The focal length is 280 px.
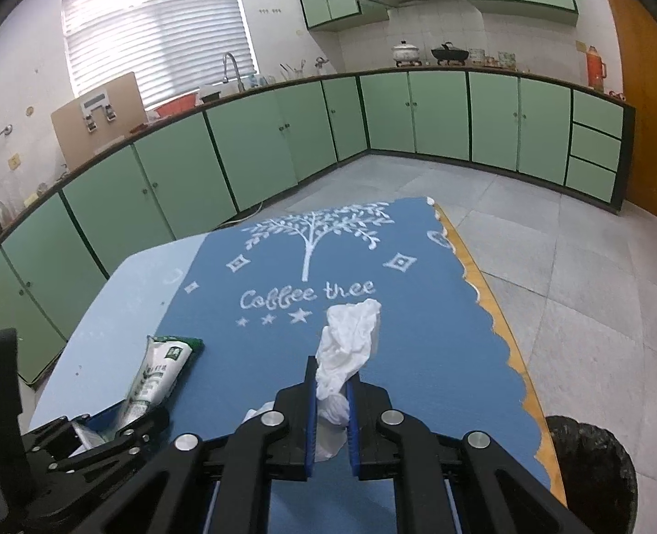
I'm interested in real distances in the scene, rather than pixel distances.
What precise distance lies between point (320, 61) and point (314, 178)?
1.334 meters

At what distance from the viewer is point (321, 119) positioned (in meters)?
1.896

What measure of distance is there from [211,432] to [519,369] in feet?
0.760

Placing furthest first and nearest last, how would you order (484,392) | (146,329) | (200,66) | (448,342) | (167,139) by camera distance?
(200,66) > (167,139) > (146,329) > (448,342) > (484,392)

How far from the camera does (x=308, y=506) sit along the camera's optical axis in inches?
4.55

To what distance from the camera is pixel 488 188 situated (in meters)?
1.516

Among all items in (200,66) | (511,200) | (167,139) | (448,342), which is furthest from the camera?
(200,66)

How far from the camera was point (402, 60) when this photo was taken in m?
1.821

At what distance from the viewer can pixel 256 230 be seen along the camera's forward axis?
383 mm

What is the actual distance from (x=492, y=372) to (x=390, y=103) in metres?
2.317

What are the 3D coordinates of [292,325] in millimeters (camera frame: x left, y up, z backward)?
(30, -49, -234)

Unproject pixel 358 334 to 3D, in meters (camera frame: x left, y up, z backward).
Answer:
(-0.012, -0.028, -0.116)

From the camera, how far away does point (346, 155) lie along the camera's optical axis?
221.2 centimetres

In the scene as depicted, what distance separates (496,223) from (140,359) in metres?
1.438

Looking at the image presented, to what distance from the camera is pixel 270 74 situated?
1.975 meters

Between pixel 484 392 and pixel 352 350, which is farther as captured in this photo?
pixel 484 392

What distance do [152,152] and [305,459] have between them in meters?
1.565

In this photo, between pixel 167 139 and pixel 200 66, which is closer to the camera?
pixel 167 139

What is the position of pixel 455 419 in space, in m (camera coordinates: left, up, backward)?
(-0.080, -0.093, -0.143)

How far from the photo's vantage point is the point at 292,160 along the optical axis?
72.30 inches

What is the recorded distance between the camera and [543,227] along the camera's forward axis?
43.78 inches

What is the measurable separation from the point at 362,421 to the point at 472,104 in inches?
83.31
